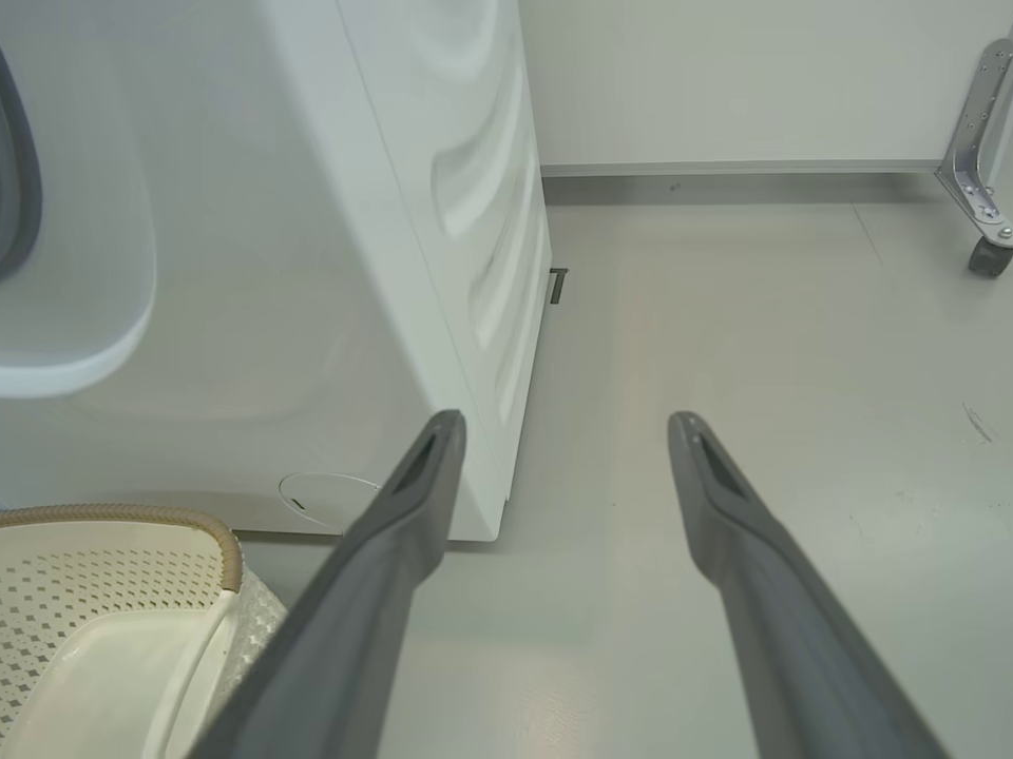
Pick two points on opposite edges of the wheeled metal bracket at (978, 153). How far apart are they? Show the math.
Actual size ≈ 24.8 cm
Edge pixels: (975, 73), (983, 274)
Apparent size = √((983 - 975)² + (274 - 73)²) = 201 px
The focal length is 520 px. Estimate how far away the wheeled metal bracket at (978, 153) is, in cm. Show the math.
Distance = focal length × actual size / apparent size = 520 × 24.8 / 201 = 64.2 cm
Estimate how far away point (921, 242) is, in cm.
68.5
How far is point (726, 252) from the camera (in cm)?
71.7
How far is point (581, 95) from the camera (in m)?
0.70
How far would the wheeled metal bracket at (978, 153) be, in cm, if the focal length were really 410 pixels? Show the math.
Distance = focal length × actual size / apparent size = 410 × 24.8 / 201 = 50.6 cm
